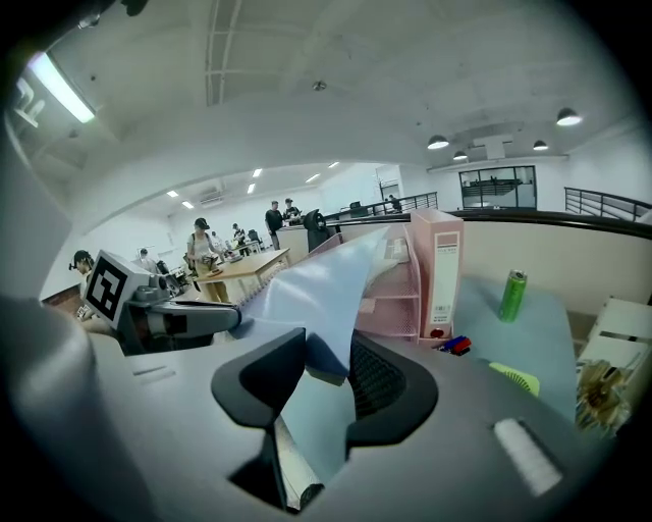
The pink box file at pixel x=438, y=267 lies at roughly 0.23 m from the camera.
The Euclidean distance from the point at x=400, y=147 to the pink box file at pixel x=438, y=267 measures 5.10 m.
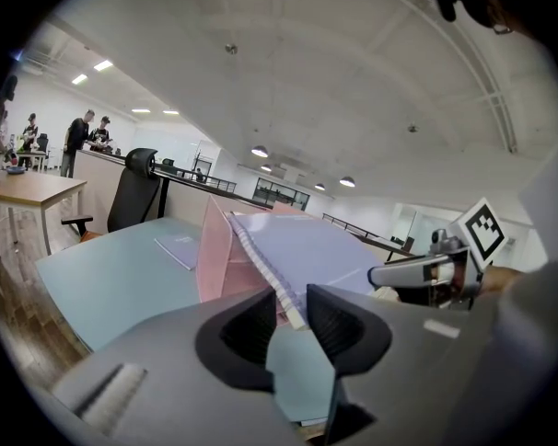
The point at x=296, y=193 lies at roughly 6.84 m from the camera.
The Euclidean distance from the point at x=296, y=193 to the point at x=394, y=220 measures 4.49 m.
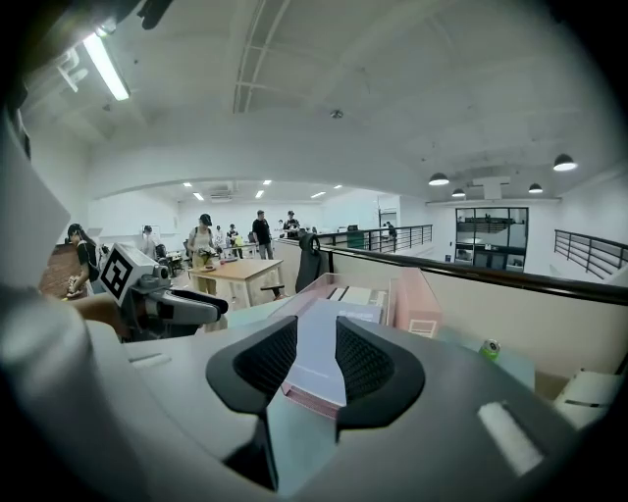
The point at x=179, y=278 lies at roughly 3.42 m from the camera.
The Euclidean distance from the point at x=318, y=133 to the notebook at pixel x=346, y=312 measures 3.34 m.
